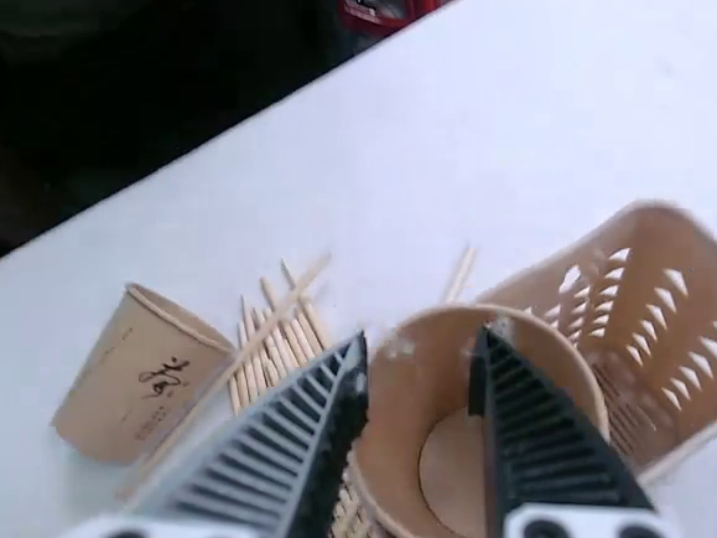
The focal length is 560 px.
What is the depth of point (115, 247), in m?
0.373
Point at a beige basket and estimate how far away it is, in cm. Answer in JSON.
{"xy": [684, 340], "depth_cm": 24.1}
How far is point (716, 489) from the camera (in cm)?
29.7
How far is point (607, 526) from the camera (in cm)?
7.6
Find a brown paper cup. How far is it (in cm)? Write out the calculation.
Pixel: (155, 358)
Endpoints: (89, 356), (186, 411)
Span in the image = √((186 - 89)² + (411 - 356)²) = 112 px
Physical span ≈ 6.5 cm
Distance from the camera = focal length · physical span / span in the image = 560 · 6.5 / 112 = 32.5 cm
